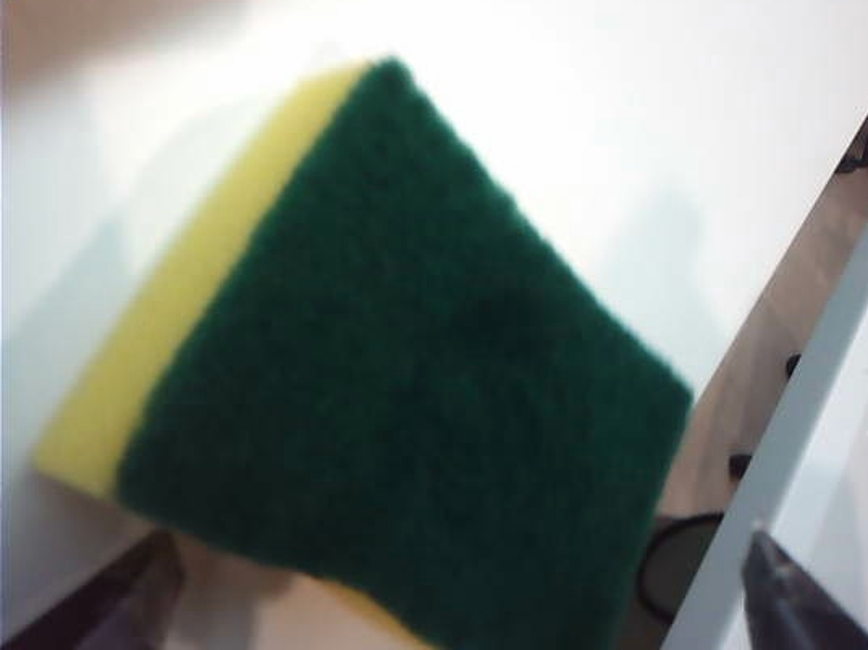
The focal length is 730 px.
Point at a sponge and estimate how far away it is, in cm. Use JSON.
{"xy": [361, 387], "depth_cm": 10.5}
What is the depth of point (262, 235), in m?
0.095
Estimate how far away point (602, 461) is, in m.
0.142
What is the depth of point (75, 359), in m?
0.103
